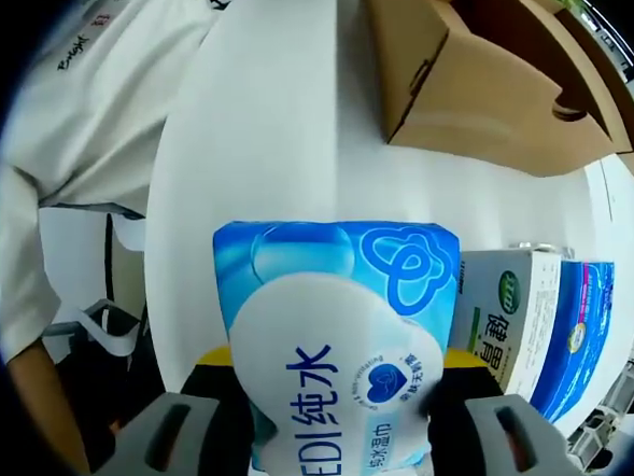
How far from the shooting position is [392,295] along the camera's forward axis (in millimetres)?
68

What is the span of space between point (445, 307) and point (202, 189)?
15.2 centimetres

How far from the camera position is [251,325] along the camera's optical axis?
0.202 feet

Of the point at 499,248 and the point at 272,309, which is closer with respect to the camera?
the point at 272,309

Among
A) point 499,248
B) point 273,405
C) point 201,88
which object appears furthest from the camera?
point 201,88

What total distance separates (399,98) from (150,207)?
0.186 m

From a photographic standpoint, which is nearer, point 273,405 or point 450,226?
point 273,405

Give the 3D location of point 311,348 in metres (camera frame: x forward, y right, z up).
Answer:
(0.060, -0.002, -0.032)

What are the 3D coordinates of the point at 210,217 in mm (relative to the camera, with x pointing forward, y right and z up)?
(136, -69, 14)

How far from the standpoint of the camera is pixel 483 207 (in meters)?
0.126

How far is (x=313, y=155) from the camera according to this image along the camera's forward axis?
13.5 centimetres

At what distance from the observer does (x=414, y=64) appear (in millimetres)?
73

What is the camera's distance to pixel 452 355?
2.98 inches

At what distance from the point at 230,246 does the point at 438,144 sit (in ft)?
0.433

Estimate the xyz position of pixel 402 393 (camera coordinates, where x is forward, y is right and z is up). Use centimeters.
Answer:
(5.8, 2.7, -5.1)

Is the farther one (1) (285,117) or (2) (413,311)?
(1) (285,117)

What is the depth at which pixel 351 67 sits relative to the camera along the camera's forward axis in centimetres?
14.0

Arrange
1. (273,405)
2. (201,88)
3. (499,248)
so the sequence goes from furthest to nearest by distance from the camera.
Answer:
(201,88)
(499,248)
(273,405)

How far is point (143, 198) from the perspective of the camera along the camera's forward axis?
23.1cm

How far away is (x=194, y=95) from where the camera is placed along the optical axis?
0.146 metres

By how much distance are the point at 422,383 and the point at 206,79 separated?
0.820ft

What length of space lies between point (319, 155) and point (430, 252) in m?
0.093

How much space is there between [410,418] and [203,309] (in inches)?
5.23
